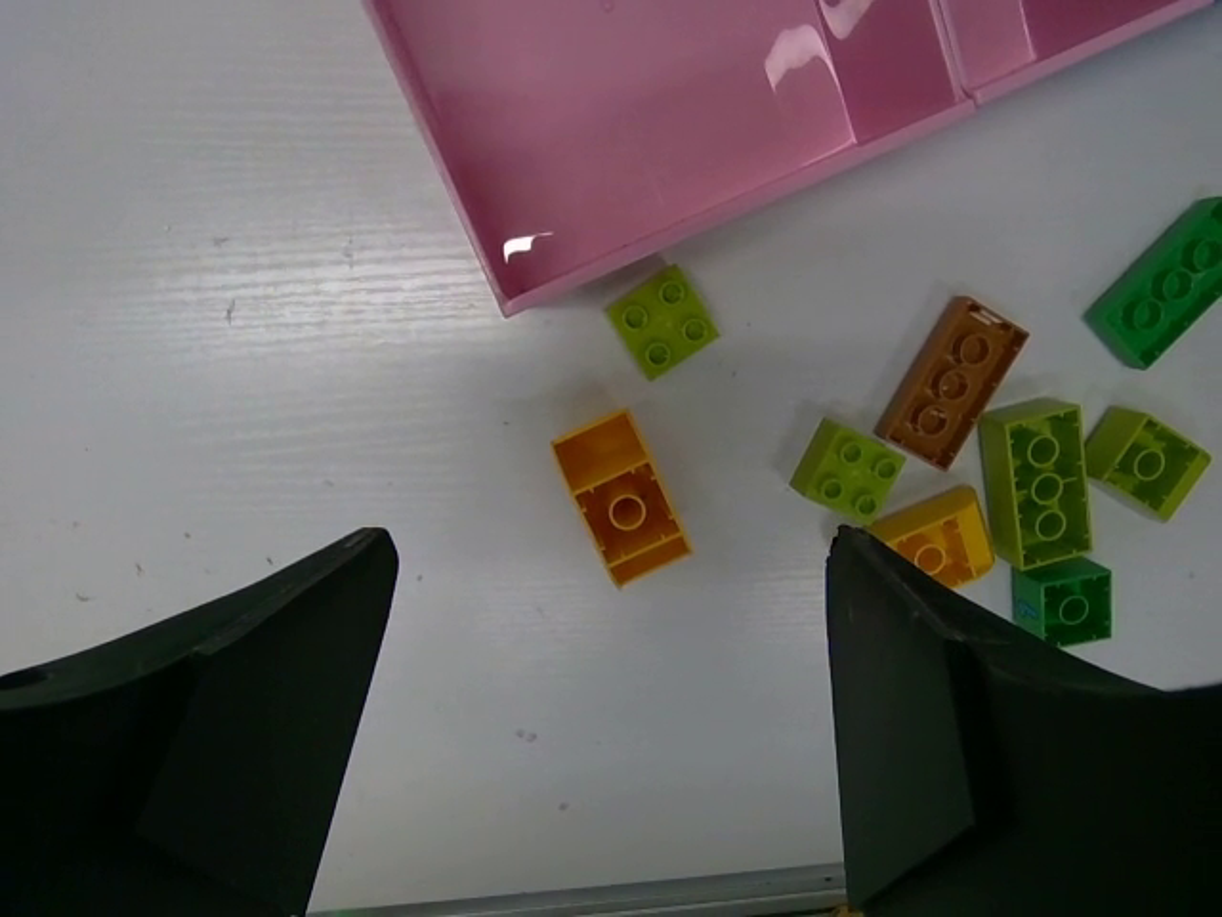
### From the camera's view, to reach the pink bin near x=600, y=128, which way must the orange brick near x=951, y=381 travel horizontally? Return JSON.
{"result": "left"}

### Hey, in this wrist-cam shot, is the pink bin near x=600, y=128 down or up from the orange brick near x=951, y=381? Return JSON.
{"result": "up"}

